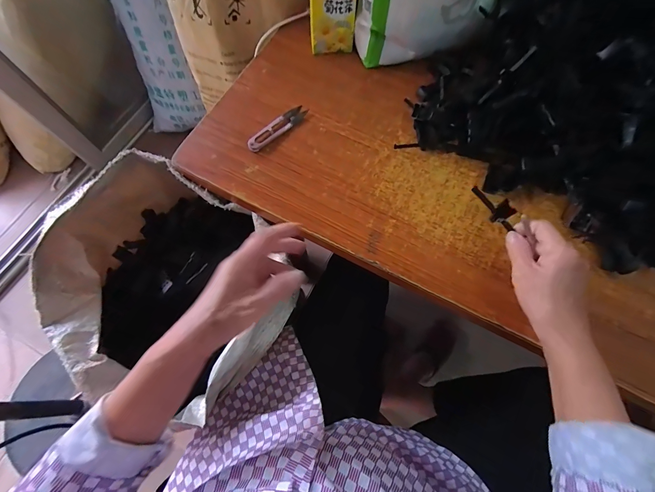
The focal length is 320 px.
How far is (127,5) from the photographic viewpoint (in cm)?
80.2

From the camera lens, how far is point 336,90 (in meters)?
0.492

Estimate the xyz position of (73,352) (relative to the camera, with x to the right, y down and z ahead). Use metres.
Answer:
(-0.317, 0.132, 0.397)

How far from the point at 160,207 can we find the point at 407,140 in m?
0.439

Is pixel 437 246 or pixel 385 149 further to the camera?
pixel 385 149

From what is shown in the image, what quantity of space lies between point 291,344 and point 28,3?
1039 millimetres

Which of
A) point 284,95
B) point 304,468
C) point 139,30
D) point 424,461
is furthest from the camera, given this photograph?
point 139,30

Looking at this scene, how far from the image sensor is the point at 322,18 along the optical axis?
0.458 meters

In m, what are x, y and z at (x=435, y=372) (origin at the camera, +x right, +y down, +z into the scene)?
(0.292, 0.343, 0.864)

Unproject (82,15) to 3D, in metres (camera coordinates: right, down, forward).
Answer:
(-0.674, -0.631, 0.873)

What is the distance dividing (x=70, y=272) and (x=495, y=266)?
0.566m

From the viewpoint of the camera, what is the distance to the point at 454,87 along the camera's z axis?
496mm

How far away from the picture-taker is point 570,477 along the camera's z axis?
26.2 centimetres

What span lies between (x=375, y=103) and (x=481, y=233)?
0.247 m

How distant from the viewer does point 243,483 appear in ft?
0.955

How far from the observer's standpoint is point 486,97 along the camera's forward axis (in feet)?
1.402

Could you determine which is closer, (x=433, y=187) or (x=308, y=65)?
(x=433, y=187)

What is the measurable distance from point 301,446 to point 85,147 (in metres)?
1.194

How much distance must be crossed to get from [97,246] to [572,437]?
0.637 metres

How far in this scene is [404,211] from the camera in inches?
16.58

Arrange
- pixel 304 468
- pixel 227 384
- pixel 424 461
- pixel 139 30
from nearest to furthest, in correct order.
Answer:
pixel 304 468
pixel 424 461
pixel 227 384
pixel 139 30

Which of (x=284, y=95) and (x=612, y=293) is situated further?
(x=284, y=95)

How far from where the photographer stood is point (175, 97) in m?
0.979
